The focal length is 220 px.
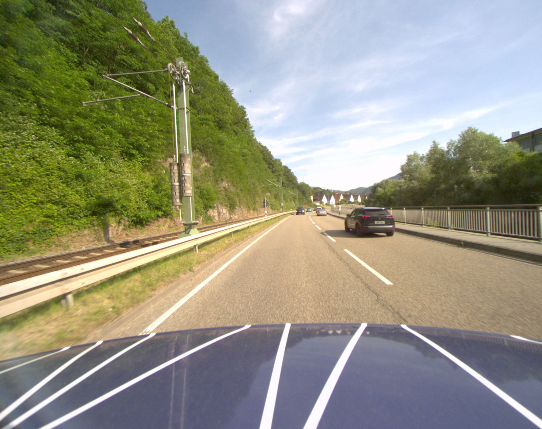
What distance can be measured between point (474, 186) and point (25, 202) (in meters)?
45.8

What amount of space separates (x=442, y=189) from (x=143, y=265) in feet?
133

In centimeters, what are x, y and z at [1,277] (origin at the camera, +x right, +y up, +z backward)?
(-741, -175, -687)

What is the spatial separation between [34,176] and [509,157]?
49855 mm

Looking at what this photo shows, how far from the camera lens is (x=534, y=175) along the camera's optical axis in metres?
23.5

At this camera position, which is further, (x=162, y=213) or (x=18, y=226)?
(x=162, y=213)

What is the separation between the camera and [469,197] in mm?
28755

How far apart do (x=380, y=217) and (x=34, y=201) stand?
16292mm

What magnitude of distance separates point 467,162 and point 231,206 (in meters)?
36.6

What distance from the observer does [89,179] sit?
13591 mm

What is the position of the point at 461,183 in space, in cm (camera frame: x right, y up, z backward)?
(3008, 483, -3314)

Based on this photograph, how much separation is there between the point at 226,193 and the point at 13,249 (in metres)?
26.1

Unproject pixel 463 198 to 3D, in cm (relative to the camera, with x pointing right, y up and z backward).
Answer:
(2644, 222, -2880)

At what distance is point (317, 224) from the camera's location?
70.6 ft

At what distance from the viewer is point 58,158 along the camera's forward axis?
546 inches

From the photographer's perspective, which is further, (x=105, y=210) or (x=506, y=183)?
(x=506, y=183)

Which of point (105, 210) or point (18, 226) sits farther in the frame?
point (105, 210)

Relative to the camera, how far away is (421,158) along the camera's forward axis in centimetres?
4479

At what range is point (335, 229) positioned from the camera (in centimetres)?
1650

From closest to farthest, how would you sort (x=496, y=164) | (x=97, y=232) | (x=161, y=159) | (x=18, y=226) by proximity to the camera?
(x=18, y=226) → (x=97, y=232) → (x=161, y=159) → (x=496, y=164)

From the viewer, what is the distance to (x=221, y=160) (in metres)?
36.3

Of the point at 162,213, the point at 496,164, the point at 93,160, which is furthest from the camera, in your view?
the point at 496,164

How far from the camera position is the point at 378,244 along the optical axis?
9511 mm
